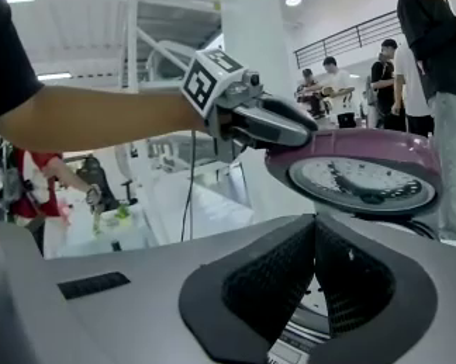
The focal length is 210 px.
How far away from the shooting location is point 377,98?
66.93 inches

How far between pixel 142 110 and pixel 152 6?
946 mm

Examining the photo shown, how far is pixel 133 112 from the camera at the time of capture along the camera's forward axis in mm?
341

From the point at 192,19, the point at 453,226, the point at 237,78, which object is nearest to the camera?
the point at 237,78

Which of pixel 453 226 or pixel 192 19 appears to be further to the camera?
pixel 192 19

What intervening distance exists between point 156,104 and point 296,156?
22.9 cm

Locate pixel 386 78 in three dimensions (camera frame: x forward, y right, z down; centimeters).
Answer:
(155.6, 156.6, -100.7)

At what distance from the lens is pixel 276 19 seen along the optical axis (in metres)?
0.840

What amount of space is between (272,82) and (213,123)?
0.758 metres

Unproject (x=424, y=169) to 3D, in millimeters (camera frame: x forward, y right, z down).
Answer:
(168, 206, 1)

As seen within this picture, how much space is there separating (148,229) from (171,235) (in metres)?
0.218

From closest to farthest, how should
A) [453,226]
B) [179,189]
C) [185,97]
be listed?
[185,97] → [453,226] → [179,189]

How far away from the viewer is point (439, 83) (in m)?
0.531

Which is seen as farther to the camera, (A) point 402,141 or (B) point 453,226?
(B) point 453,226

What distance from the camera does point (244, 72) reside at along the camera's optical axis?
0.930ft

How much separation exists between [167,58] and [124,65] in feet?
3.261

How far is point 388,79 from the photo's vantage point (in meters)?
1.522

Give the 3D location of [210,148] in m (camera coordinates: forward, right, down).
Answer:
(1.147, -0.094, -0.170)

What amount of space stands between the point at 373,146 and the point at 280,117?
12.1 cm

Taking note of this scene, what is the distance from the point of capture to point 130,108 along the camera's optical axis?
338mm

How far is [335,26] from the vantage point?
15.450ft

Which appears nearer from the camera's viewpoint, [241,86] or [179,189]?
[241,86]

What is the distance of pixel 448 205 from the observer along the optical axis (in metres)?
0.688
